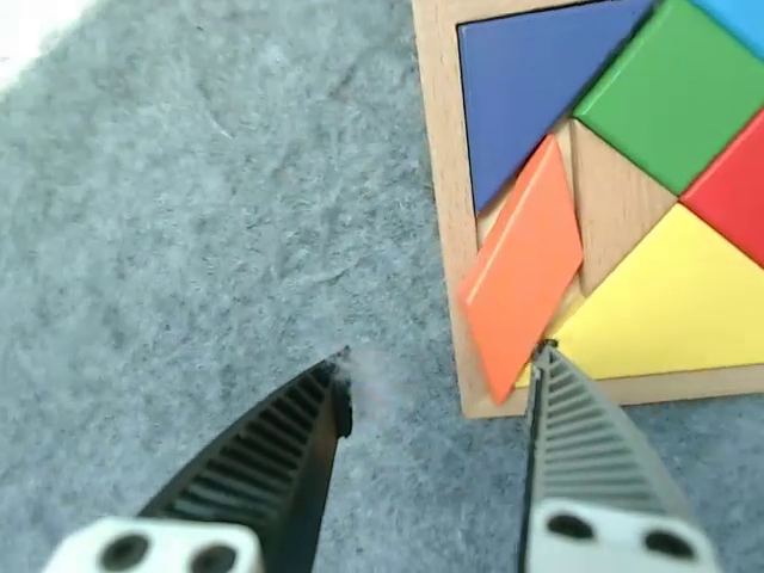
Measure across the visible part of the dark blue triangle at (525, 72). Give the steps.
True size ≈ 3.3 cm
Endpoints: (468, 23), (569, 109)
Apparent size = √((569 - 468)² + (109 - 23)²) = 133 px
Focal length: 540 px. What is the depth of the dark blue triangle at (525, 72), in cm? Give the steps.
Depth = focal length × true size / apparent size = 540 × 3.3 / 133 = 13.4 cm
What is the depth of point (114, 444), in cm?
18.3
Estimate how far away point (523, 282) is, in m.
0.15
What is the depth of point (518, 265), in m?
0.15
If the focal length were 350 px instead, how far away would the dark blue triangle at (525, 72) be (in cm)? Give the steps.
Depth = focal length × true size / apparent size = 350 × 3.3 / 133 = 8.7 cm
